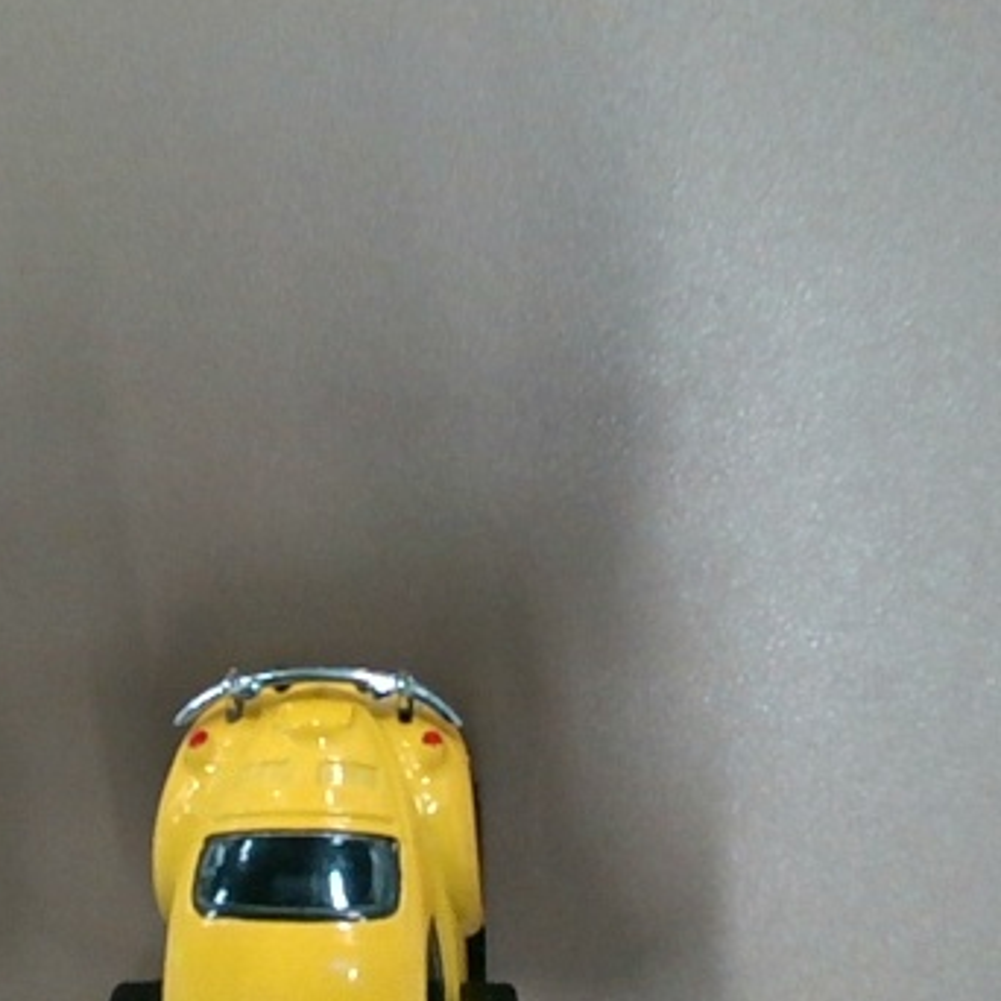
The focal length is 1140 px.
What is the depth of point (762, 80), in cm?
15.3
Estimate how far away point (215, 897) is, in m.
0.143
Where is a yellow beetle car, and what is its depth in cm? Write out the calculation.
Position in the image: (320, 823)
Opposite edges: (165, 986), (460, 986)
Apparent span = 460 - 165 = 295 px
Actual span ~ 3.9 cm
Distance = focal length * actual span / apparent span = 1140 * 3.9 / 295 = 15.1 cm
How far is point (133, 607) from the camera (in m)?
0.171
